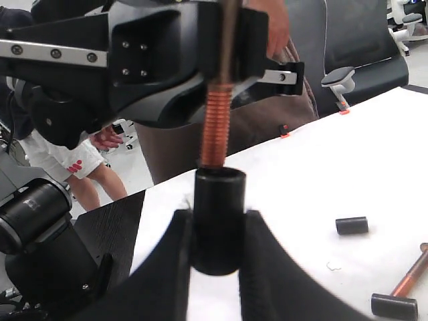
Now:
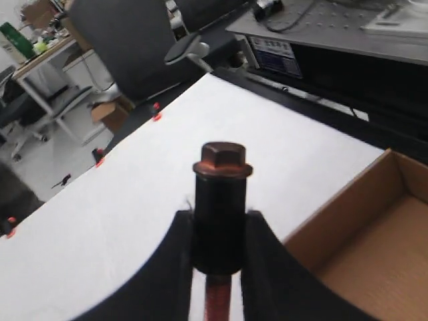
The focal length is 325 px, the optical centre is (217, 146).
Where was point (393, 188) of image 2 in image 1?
out of view
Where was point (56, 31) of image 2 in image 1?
hidden
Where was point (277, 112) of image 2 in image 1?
out of view
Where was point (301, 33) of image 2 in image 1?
out of view
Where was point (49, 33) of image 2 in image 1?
hidden
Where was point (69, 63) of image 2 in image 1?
hidden
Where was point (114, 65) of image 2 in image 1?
hidden
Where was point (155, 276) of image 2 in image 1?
on the gripper
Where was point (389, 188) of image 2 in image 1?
out of view
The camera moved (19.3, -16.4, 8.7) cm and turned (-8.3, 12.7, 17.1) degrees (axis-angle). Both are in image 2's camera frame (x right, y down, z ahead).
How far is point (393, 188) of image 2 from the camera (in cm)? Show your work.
In image 1: out of view, so can't triangulate
Depth: about 25.5 cm
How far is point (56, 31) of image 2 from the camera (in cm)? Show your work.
In image 1: hidden, so can't triangulate
Depth: about 238.4 cm
